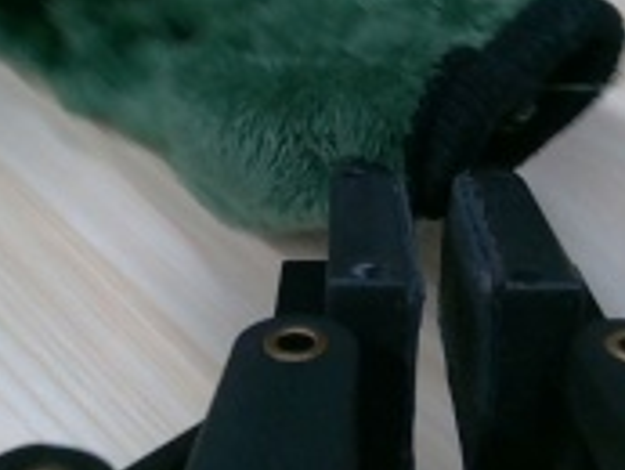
How far does the spot at 23,153 lie from the point of view of this shot, in millimetres? No need to be exact. Tell me briefly. The distance between the lens and the spot at 23,153 is 186 millimeters.
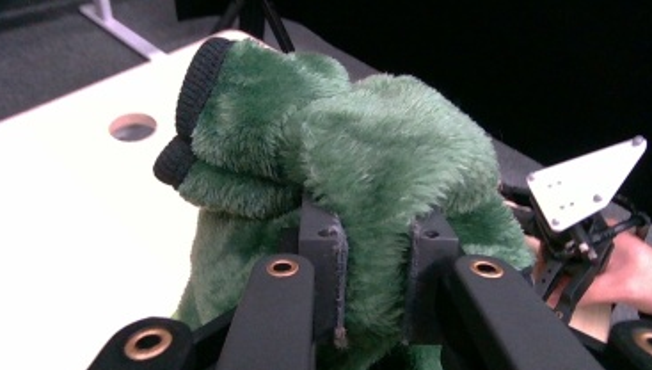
How far does the spot at 553,176 lie from the point of view of this shot, in millimetres? No need to be exact. Tell me briefly. The distance between the lens and the spot at 553,176 is 316 millimeters.
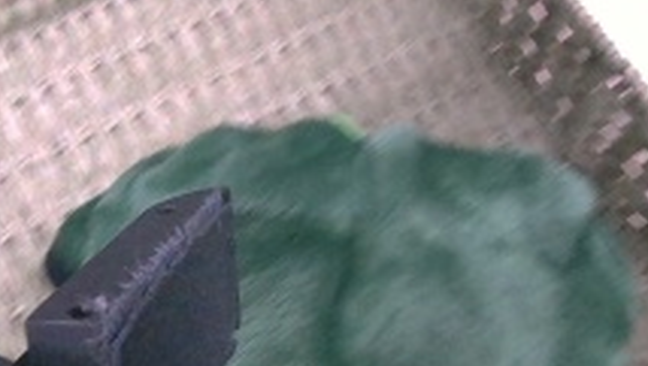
How far does the cloth seen at 437,334 lie from the point of view of this shot, in millimetres? No need to be exact. Tell me briefly. The distance between the lens and the cloth seen at 437,334 is 162 millimeters.
